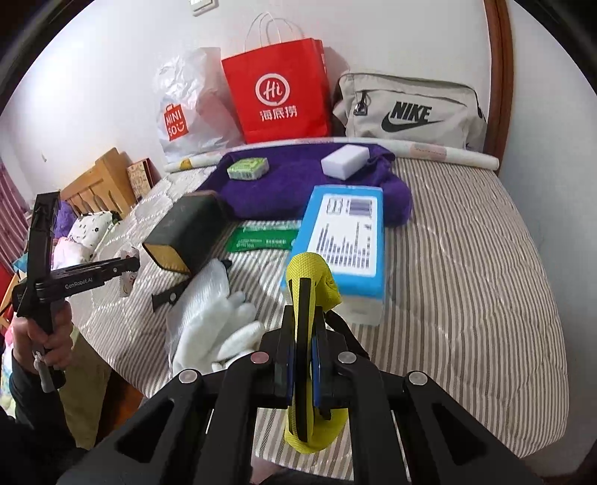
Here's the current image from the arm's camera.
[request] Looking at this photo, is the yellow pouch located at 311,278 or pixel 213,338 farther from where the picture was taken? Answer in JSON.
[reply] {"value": "pixel 213,338"}
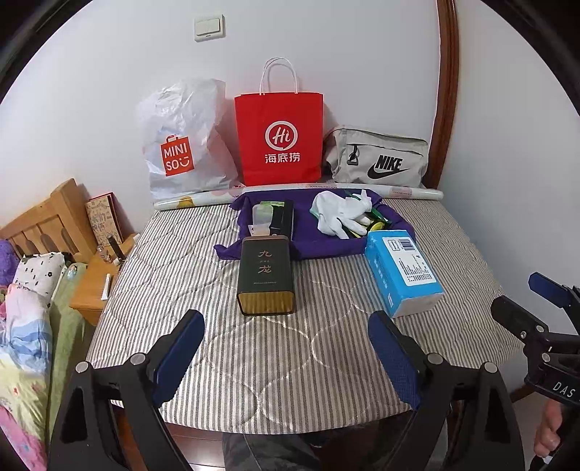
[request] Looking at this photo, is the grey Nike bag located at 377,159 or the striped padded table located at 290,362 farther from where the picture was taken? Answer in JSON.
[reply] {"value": "grey Nike bag"}
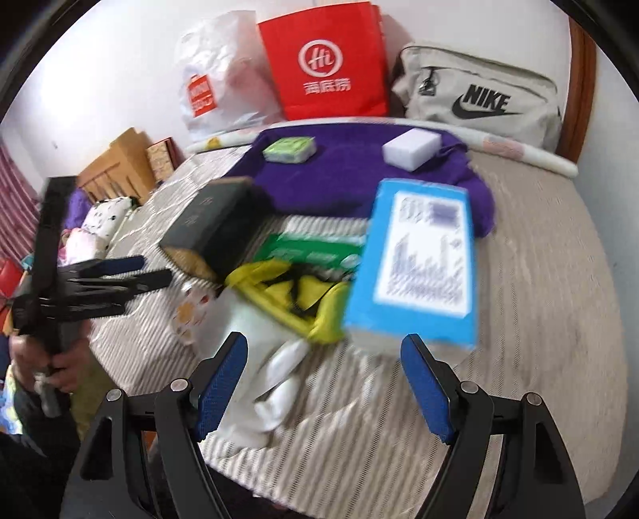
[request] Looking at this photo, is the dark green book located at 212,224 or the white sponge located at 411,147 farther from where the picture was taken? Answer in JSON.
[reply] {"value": "white sponge"}
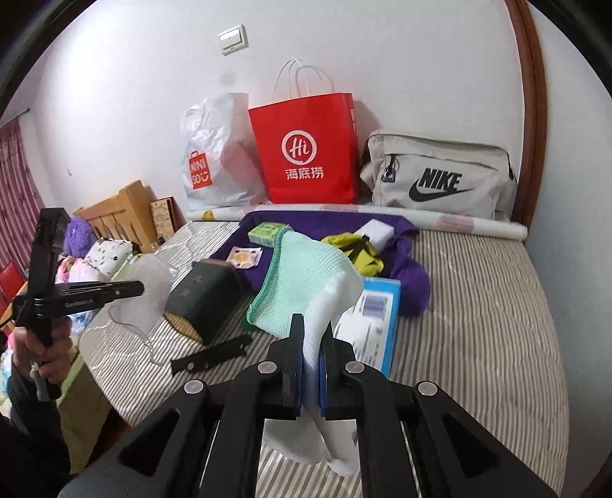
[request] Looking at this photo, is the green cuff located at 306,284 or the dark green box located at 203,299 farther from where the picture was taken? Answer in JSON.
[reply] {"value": "dark green box"}
